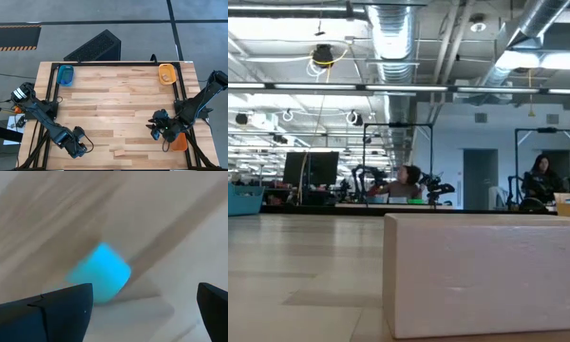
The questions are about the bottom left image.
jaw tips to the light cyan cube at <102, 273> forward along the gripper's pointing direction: 1.3 in.
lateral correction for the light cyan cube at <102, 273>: Left.
